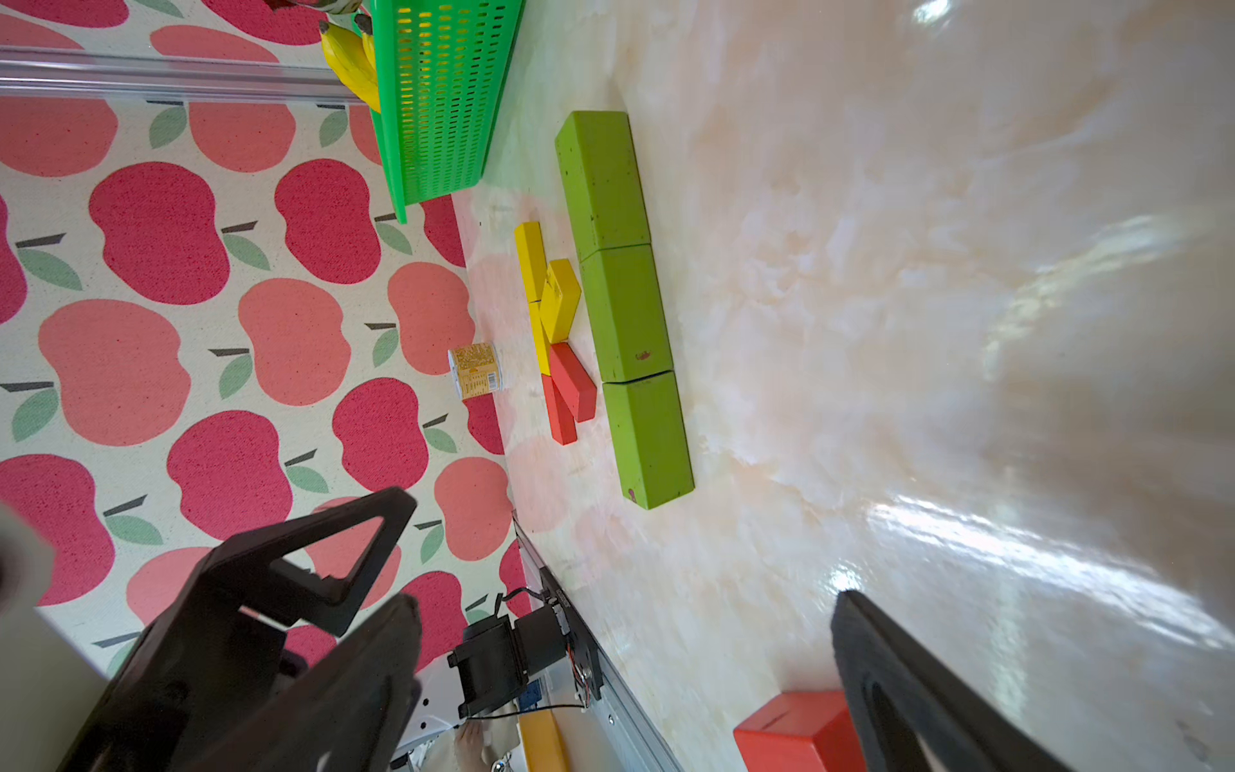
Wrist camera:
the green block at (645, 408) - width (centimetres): 3.7
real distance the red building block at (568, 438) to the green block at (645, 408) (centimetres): 18.1
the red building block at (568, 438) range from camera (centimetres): 38.1
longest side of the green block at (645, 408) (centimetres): 5.9
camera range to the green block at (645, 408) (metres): 0.214
